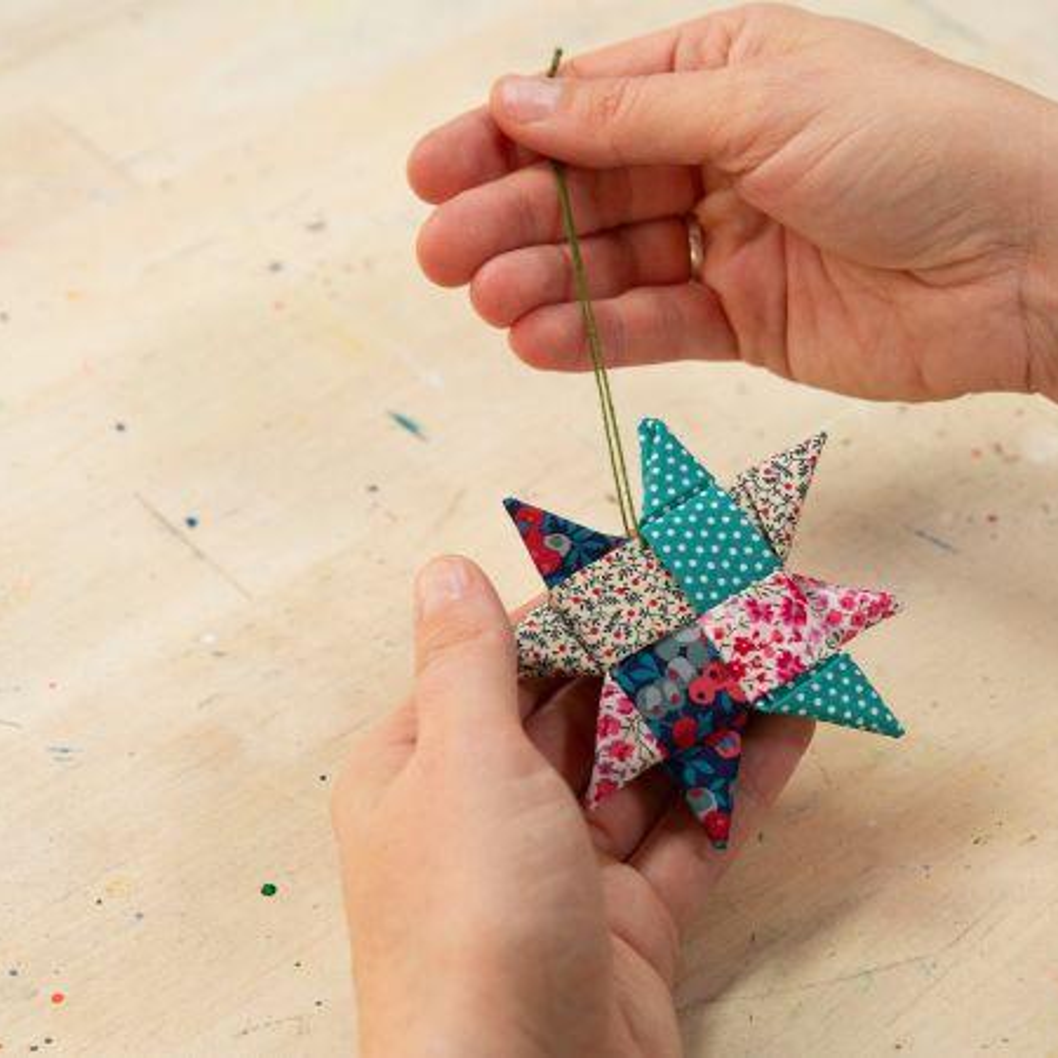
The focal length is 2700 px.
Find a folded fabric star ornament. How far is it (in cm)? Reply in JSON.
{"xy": [699, 621], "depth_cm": 51.1}
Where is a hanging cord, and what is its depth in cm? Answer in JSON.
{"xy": [593, 344], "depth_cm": 57.4}
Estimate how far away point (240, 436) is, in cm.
60.4
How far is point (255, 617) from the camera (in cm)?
57.1
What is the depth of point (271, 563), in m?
0.580
